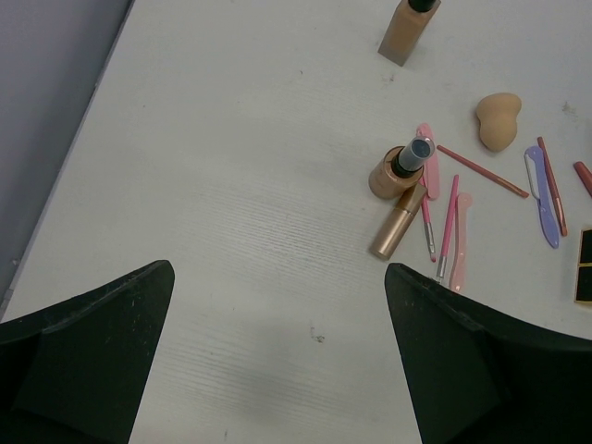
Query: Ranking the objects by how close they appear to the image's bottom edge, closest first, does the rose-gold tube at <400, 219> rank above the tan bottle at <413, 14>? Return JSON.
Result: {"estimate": "yes"}
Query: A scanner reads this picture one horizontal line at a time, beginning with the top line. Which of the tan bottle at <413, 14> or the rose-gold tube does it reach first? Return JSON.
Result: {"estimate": "the tan bottle"}
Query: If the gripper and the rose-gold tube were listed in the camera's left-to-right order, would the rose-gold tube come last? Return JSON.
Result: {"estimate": "yes"}
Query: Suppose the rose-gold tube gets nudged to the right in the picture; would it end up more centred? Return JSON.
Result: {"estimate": "no"}
